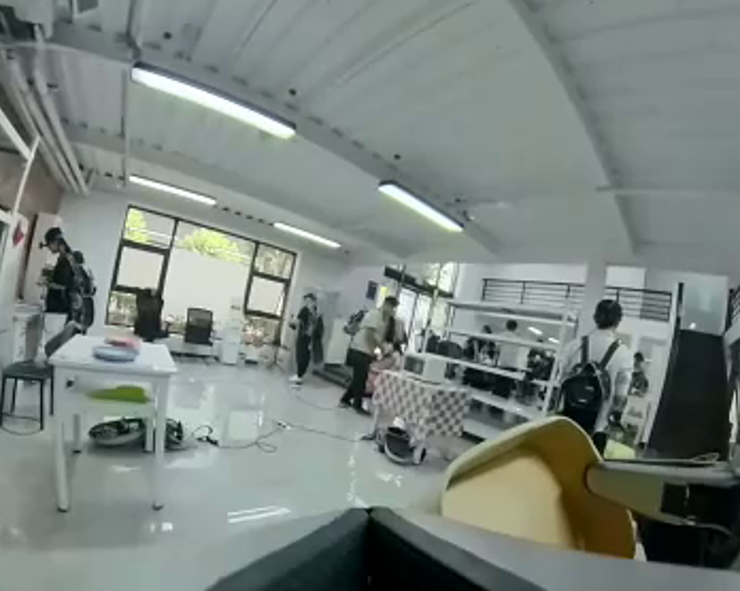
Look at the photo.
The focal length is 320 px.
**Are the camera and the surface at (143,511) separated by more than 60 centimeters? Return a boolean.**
true

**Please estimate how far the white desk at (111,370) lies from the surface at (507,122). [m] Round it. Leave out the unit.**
3.00

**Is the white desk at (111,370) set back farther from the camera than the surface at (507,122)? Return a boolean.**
false

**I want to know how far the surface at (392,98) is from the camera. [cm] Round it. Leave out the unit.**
237

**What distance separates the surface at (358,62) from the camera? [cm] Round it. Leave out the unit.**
205

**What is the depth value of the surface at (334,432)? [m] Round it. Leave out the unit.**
3.20

